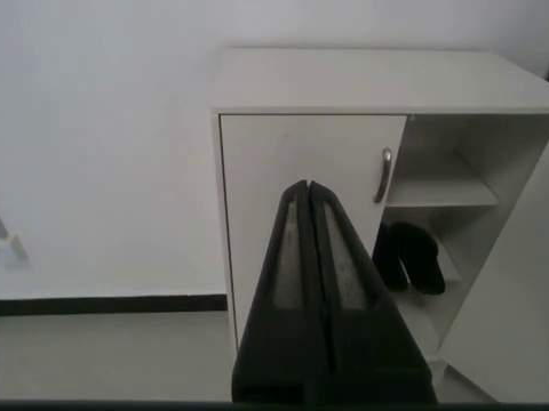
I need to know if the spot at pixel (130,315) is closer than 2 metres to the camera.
yep

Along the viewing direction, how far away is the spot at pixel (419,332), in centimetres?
90.3 centimetres

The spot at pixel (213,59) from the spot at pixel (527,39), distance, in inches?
22.7 inches

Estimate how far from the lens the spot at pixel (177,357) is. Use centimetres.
98.8 centimetres

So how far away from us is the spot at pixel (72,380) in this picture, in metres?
0.942 metres

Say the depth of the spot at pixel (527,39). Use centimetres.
68.2 centimetres

